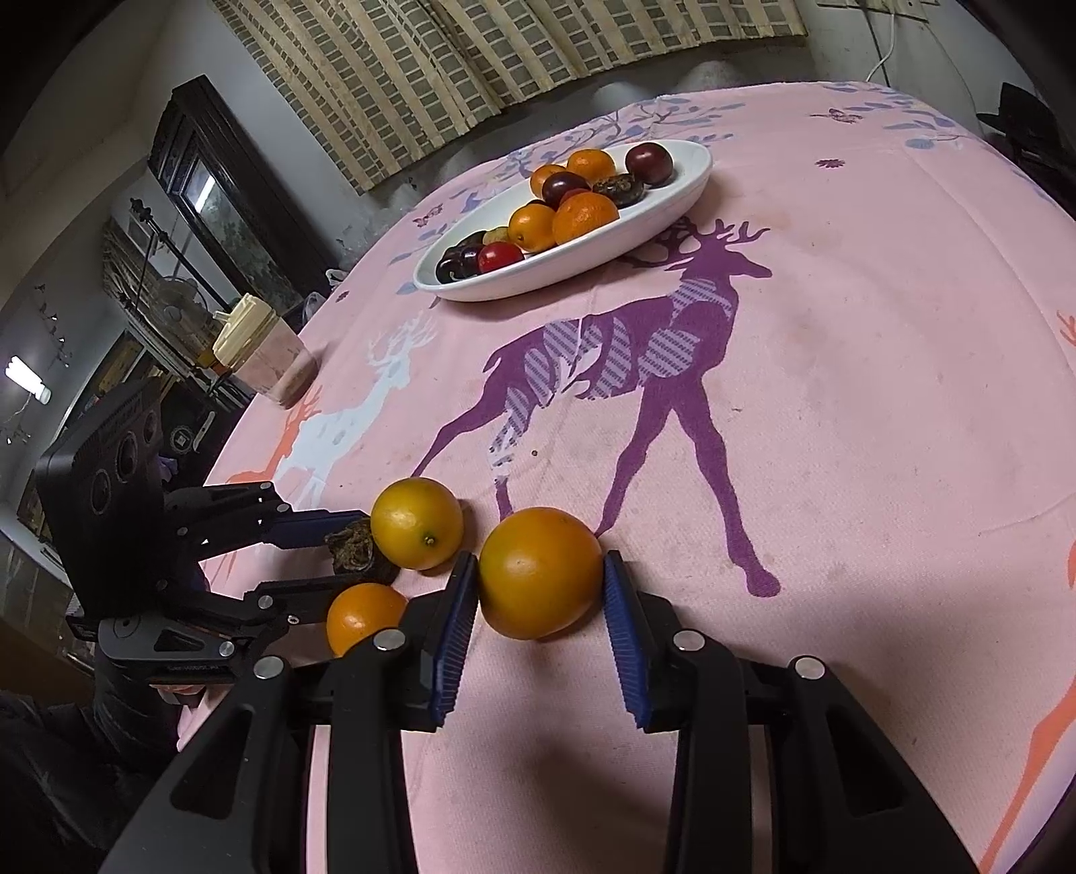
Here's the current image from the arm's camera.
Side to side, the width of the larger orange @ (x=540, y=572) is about 35 mm.
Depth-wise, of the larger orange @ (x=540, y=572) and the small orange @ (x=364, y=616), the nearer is the larger orange.
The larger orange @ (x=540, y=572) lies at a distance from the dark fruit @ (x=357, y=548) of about 102 mm.
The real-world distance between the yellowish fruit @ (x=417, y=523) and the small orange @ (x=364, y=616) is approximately 39 mm.
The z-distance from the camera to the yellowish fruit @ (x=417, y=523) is 144 mm.
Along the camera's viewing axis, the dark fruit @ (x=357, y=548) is 167 mm out.
